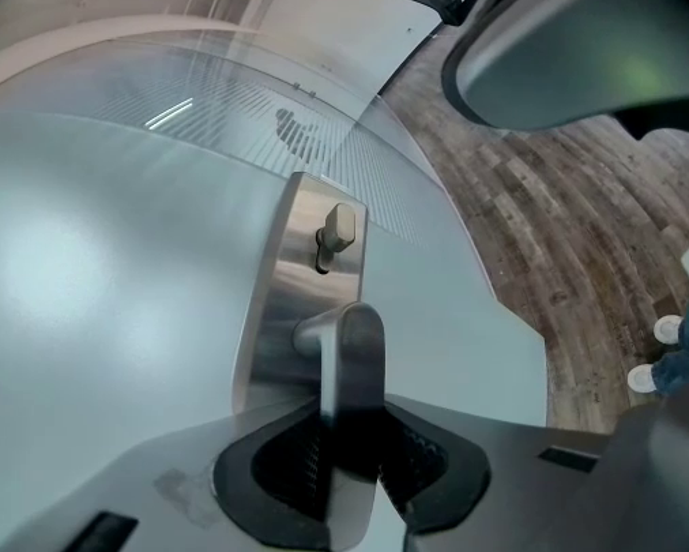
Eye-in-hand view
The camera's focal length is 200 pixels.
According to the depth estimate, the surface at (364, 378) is 0.078m from the camera.
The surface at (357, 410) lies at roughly 0.075m from the camera.
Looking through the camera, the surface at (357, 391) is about 0.077m away.
